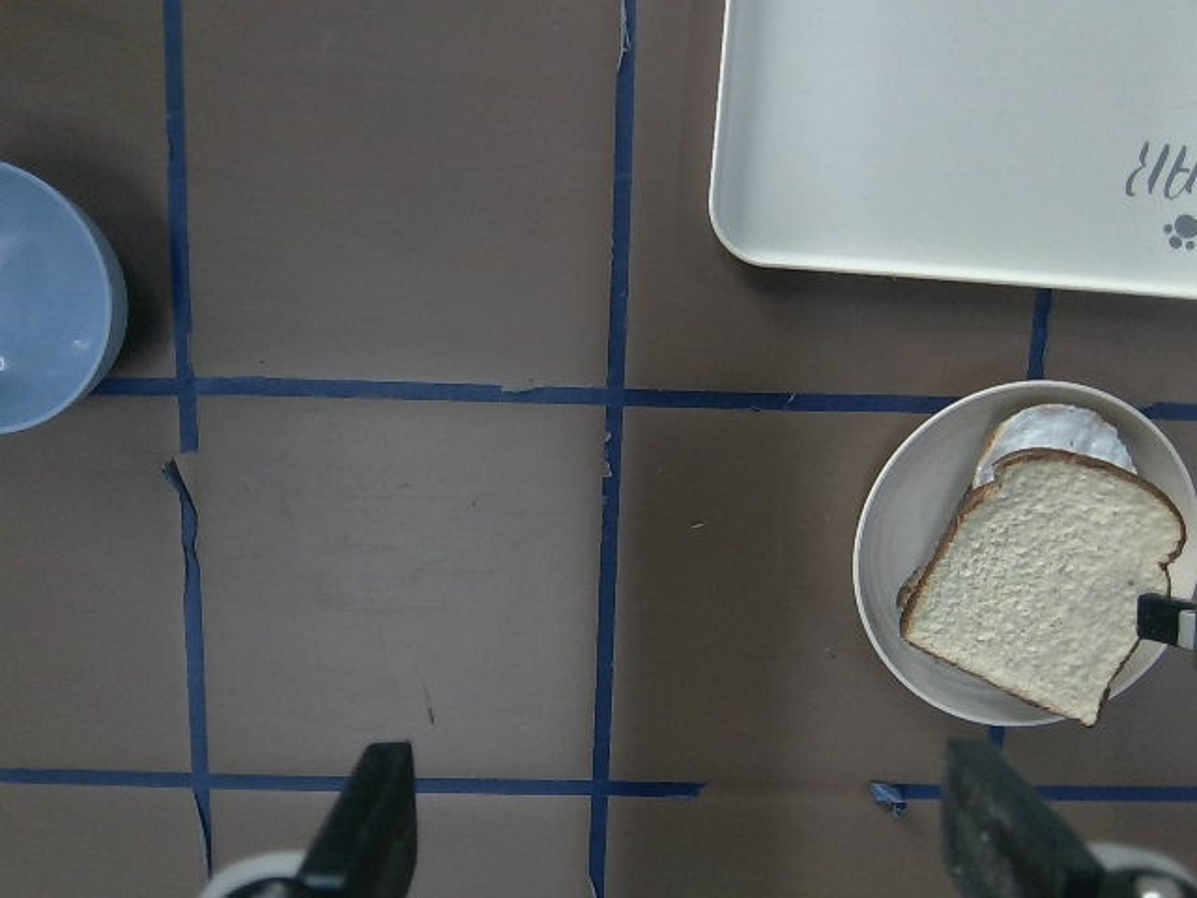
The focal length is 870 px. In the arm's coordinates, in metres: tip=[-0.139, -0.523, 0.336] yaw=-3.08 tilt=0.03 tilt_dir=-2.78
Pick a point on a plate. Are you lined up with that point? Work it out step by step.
Plate: pixel (896, 564)
Spot straight below the gripper: (611, 491)
Offset right in the image ≈ 0.164 m
Offset up in the image ≈ -0.047 m
Image right, in the arm's axes = (cos(yaw), sin(yaw)) = (cos(-3.08), sin(-3.08)) = (-0.998, -0.062)
Image up, in the arm's axes = (-sin(yaw), cos(yaw)) = (0.062, -0.998)
Move = offset right × image right + offset up × image up = 0.164 × (-0.998, -0.062) + (-0.047) × (0.062, -0.998) = (-0.167, 0.037) m
Goal = tip + move = (-0.139, -0.523) + (-0.167, 0.037) = (-0.306, -0.486) m
Length of the move = √((-0.167)² + 0.037²) = 0.171 m
Lined up (within 0.02 m)? 0.171 ≥ 0.02, so no
